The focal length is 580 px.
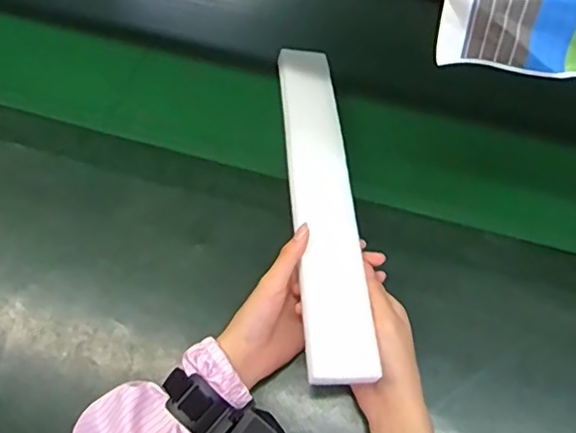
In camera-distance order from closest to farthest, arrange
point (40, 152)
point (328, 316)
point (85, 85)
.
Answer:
1. point (328, 316)
2. point (40, 152)
3. point (85, 85)

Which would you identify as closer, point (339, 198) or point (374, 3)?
point (339, 198)

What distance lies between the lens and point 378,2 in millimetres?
713

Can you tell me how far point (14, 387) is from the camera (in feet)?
1.62

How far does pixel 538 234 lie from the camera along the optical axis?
22.95 inches

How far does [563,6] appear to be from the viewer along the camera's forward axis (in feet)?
1.00

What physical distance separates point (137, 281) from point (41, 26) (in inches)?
15.21

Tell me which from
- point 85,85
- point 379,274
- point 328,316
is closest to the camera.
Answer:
point 328,316

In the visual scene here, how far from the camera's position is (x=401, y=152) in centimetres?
64.4

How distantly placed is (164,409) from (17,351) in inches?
6.26

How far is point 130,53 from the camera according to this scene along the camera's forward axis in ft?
2.31

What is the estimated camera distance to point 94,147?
2.019 ft

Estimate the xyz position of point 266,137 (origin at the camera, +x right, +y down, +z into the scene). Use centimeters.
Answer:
(-2.3, -8.6, 62.7)

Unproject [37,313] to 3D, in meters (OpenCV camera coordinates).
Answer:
(-0.231, 0.089, 0.530)

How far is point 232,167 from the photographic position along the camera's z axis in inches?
24.07

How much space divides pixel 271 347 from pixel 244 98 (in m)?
0.31

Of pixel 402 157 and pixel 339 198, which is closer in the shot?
pixel 339 198

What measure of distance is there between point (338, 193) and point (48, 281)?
287 mm

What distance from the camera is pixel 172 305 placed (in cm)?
54.0

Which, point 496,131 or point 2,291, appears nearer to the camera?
point 2,291

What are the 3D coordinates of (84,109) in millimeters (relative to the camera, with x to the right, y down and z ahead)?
(-231, -121, 655)

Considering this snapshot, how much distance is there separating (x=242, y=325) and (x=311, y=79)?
0.984ft

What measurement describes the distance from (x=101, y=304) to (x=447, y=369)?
1.063 ft
